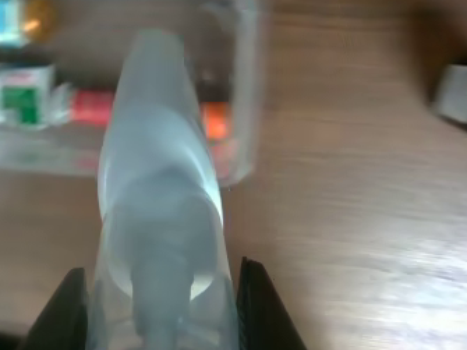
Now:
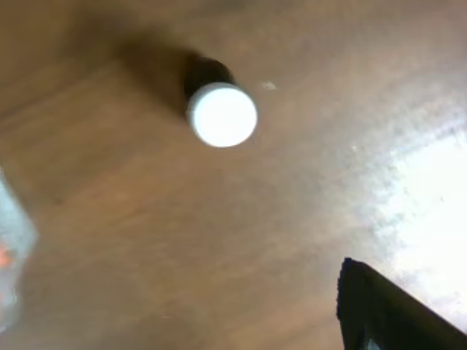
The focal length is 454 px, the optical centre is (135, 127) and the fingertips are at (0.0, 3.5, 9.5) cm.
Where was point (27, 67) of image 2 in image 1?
out of view
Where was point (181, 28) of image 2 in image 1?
out of view
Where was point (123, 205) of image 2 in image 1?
[318, 143]
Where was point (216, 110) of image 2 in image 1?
out of view
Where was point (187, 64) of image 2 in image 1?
[464, 55]
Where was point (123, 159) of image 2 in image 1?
[352, 106]
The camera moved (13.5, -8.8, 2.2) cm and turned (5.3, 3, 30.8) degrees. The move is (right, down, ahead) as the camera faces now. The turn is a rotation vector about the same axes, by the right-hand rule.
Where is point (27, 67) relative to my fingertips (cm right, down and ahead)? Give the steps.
Match in image 1: out of view, so can't triangulate
Depth ≈ 33.2 cm
Right of the camera = (x - centre x) × depth / focal length = (27 - 135) × 33.2 / 454 = -7.9 cm
Down from the camera = (y - centre y) × depth / focal length = (67 - 127) × 33.2 / 454 = -4.4 cm
Offset = (right, down, depth) - fingertips = (-7.9, -4.4, 33.2) - (0.0, 3.5, 9.5) = (-7.9, -7.9, 23.7) cm
Would closing now pinch that exact spot? no
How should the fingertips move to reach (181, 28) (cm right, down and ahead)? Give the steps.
Match in image 1: out of view, so can't triangulate
Depth ≈ 31.9 cm
Right of the camera = (x - centre x) × depth / focal length = (181 - 135) × 31.9 / 454 = 3.2 cm
Down from the camera = (y - centre y) × depth / focal length = (28 - 127) × 31.9 / 454 = -7.0 cm
Offset = (right, down, depth) - fingertips = (3.2, -7.0, 31.9) - (0.0, 3.5, 9.5) = (3.2, -10.5, 22.4) cm
Would closing now pinch that exact spot? no
